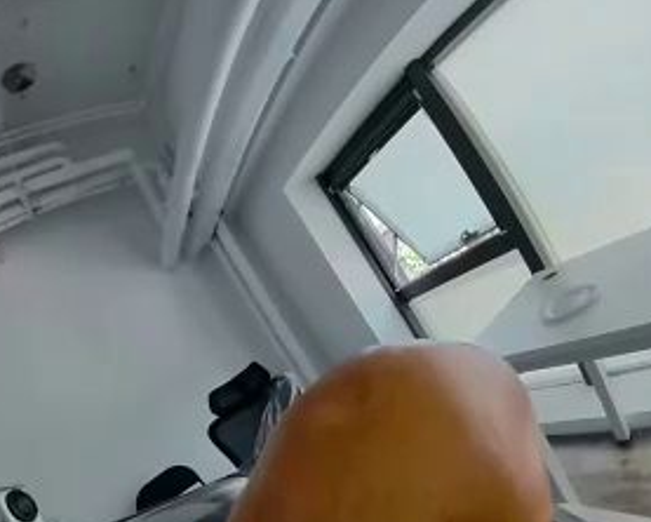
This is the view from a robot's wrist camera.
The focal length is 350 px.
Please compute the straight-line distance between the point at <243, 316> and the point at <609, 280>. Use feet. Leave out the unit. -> 7.9
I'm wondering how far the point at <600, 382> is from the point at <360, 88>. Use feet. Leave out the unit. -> 4.9
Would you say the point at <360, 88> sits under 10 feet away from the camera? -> Yes.
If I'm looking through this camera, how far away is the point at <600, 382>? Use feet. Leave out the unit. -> 3.2
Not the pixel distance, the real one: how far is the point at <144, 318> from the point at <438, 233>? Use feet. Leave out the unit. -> 6.7
